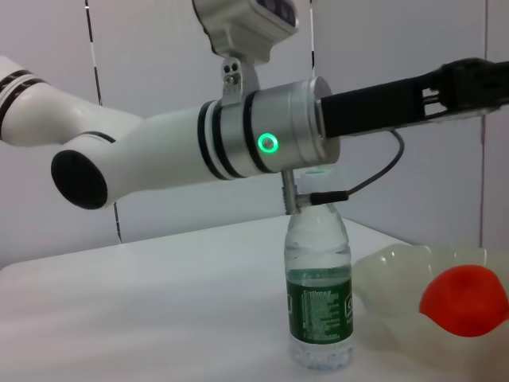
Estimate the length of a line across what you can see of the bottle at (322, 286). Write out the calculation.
Real span ≈ 5.6 cm
Endpoints: (287, 288), (351, 286)
Span in the image = sqrt((351 - 287)^2 + (288 - 286)^2) = 64 px
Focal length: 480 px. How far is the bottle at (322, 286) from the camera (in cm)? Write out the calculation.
Depth = focal length * real span / span in the image = 480 * 5.6 / 64 = 42.0 cm
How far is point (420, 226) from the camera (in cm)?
74.0
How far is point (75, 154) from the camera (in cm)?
38.8
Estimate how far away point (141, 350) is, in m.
0.494
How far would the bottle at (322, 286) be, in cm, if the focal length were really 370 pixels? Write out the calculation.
Depth = focal length * real span / span in the image = 370 * 5.6 / 64 = 32.4 cm
